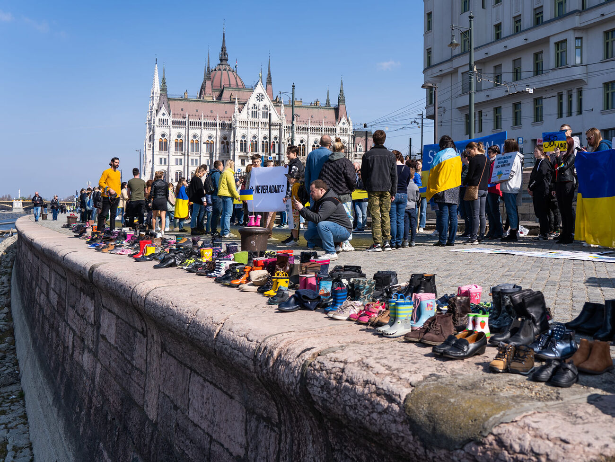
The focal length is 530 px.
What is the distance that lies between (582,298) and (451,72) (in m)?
45.2

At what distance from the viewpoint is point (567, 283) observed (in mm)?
5395

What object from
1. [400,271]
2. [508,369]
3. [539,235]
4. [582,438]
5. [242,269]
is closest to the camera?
[582,438]

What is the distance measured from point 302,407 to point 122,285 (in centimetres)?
272

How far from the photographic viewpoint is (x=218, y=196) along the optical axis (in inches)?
509

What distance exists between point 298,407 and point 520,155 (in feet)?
32.8

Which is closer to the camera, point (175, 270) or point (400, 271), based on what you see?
point (175, 270)

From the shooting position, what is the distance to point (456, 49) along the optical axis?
45031mm

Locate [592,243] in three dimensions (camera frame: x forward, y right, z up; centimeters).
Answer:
(912, 487, -21)

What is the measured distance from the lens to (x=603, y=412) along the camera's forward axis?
1.55 m

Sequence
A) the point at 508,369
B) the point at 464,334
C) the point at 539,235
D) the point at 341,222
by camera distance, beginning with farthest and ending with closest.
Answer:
the point at 539,235 → the point at 341,222 → the point at 464,334 → the point at 508,369

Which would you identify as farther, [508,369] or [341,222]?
[341,222]

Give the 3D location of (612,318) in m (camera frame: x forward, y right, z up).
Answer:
(2.66, 1.52, -0.44)

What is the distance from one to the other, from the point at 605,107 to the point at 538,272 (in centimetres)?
3507

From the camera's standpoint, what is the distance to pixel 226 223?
12.6 m

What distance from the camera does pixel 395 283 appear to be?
13.7ft

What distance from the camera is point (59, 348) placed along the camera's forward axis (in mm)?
7676

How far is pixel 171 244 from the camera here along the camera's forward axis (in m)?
7.28

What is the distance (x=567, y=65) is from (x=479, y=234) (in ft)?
103

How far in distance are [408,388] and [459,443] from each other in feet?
0.88

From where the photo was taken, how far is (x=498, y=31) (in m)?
43.2

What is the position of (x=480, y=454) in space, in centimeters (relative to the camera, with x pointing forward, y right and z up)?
(152, 49, -63)
